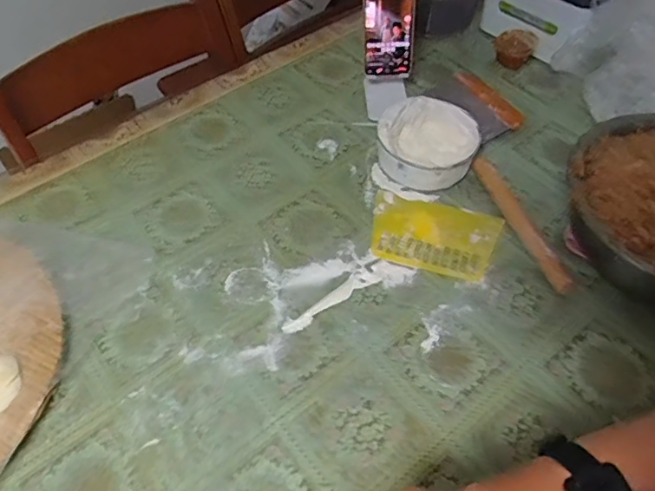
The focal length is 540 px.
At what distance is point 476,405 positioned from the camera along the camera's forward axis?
586 mm

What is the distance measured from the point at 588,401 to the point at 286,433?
32.8cm

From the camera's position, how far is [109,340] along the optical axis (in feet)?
2.06

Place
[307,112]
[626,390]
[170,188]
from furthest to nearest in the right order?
[307,112] > [170,188] > [626,390]

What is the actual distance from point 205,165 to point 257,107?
0.15 metres

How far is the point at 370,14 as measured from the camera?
2.620ft

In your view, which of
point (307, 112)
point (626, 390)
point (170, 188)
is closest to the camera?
point (626, 390)

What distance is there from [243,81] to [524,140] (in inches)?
18.34

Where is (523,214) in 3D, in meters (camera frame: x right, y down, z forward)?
(0.263, -0.041, 0.733)

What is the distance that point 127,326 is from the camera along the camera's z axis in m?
0.64

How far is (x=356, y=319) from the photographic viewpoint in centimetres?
64.5

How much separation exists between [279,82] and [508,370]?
1.911 feet

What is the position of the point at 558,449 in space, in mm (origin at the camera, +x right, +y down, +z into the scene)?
(158, 140, 373)

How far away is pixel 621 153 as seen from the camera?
683mm

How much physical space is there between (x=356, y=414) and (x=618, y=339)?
320 millimetres

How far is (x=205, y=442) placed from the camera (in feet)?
1.85

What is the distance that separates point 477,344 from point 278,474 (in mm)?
266

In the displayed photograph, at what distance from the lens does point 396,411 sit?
1.910 ft

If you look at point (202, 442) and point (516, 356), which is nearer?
point (202, 442)

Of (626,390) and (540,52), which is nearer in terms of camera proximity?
(626,390)

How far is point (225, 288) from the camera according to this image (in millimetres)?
669

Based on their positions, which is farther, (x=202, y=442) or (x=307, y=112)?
(x=307, y=112)

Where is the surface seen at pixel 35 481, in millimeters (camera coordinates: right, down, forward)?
(-294, 237, 535)
